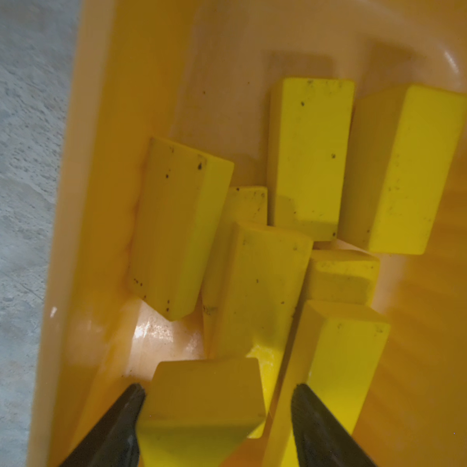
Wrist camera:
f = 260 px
Input: How far do I shift left or right to line up with the matte yellow block seen at column 187, row 177? Answer in centimeters.
Output: left by 1.1 cm
Input: Distance from the jaw tips to the matte yellow block seen at column 187, row 177 along the approach axis? Answer in centimeters.
Output: 2.7 cm
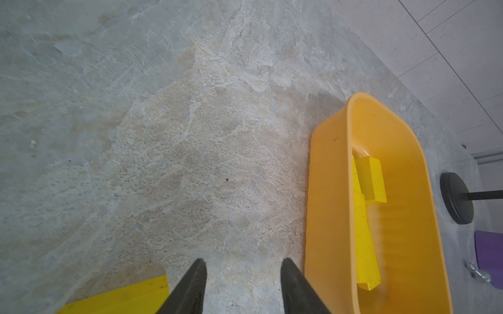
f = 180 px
Input: How far do I shift left or right to line up with the orange-yellow tub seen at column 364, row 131?
(A) left by 17.4 cm
(B) right by 17.4 cm
Output: (B) right by 17.4 cm
Input: Distance from the jaw tips to the orange-yellow tub along the approach axis?
(A) 18.6 cm
(B) 9.9 cm
(C) 65.2 cm
(D) 34.8 cm
Output: (A) 18.6 cm
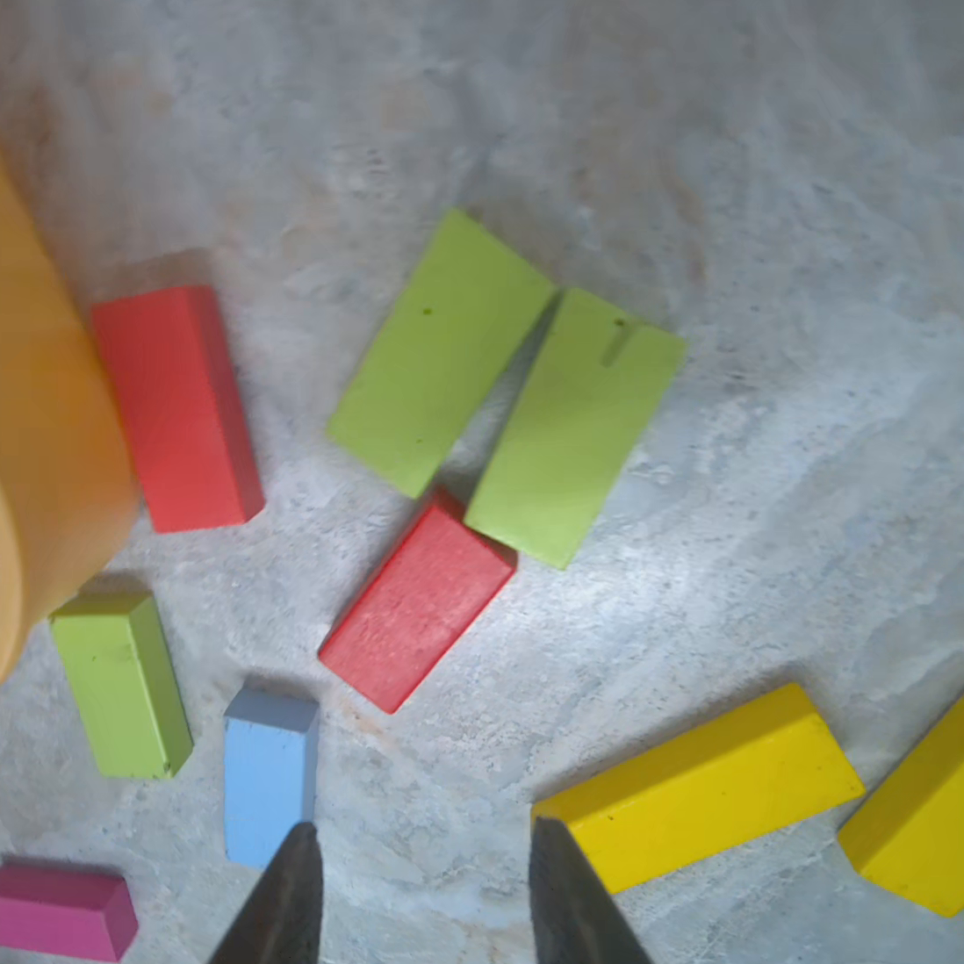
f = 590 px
Input: How far do I shift left or right to line up with the red block seen at column 161, row 339?
(A) right by 7.2 cm
(B) left by 7.2 cm
Output: (B) left by 7.2 cm
Input: Distance from the jaw tips to the red block seen at column 161, row 339 along the approach axis?
(A) 9.2 cm
(B) 17.3 cm
Output: (A) 9.2 cm
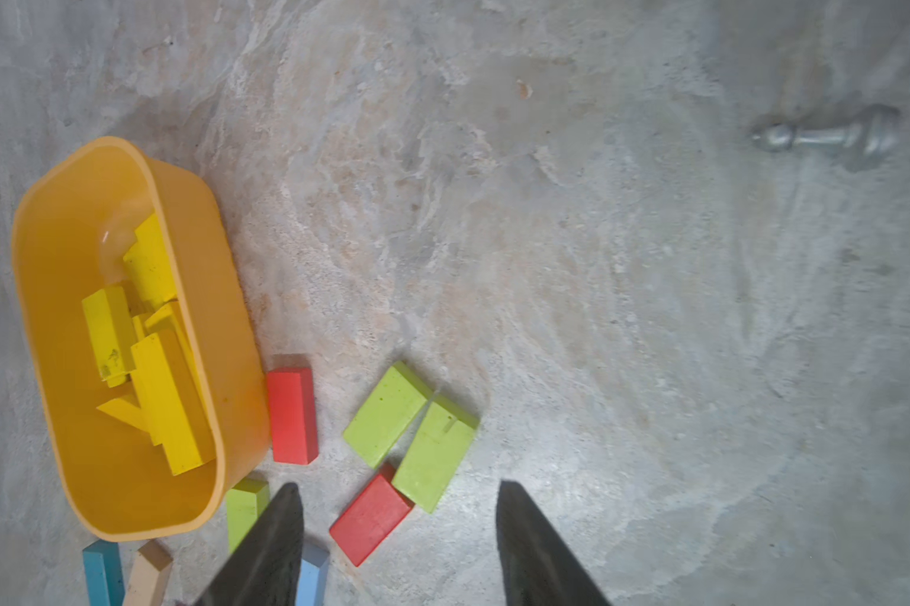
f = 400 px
Input: How far do I shift left or right to line up with the orange-yellow tub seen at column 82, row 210?
(A) left by 26.4 cm
(B) right by 26.4 cm
Output: (A) left by 26.4 cm
Input: Distance from the jaw tips to the orange-yellow tub along the approach axis?
(A) 48.0 cm
(B) 24.6 cm
(C) 6.4 cm
(D) 12.6 cm
Output: (B) 24.6 cm
